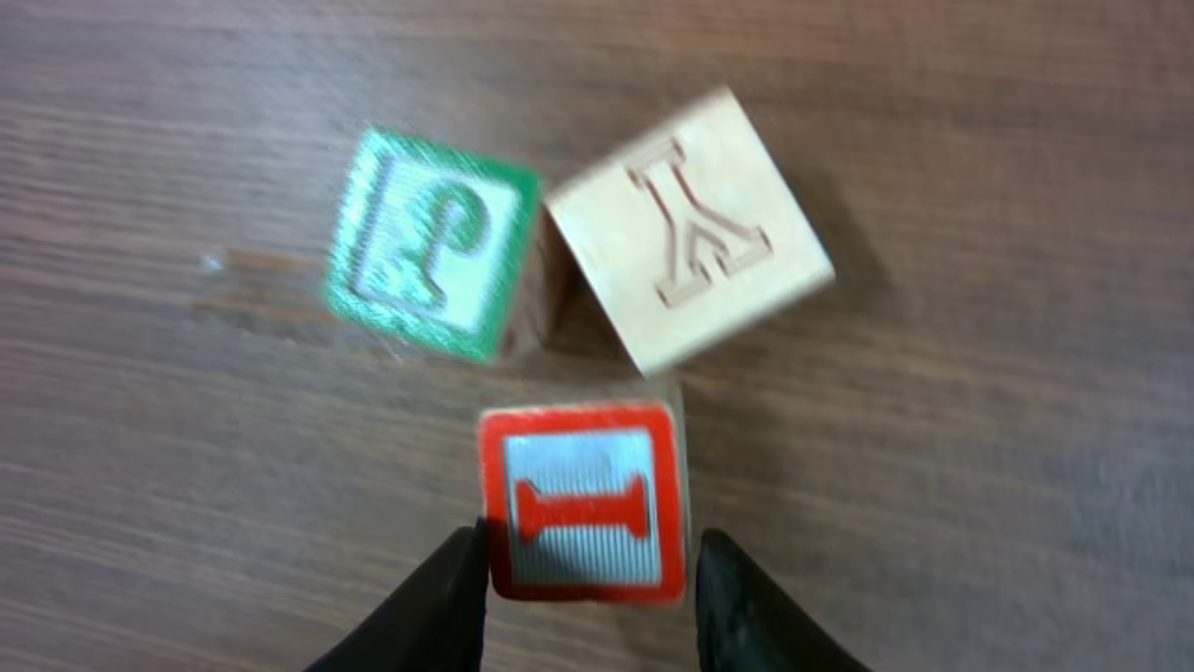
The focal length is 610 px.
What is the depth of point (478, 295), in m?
0.090
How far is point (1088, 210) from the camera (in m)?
0.101
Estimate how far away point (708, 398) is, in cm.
11.4
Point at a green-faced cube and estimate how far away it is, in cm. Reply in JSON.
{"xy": [441, 204], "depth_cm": 9.1}
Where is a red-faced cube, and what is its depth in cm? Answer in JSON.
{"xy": [583, 463], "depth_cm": 9.0}
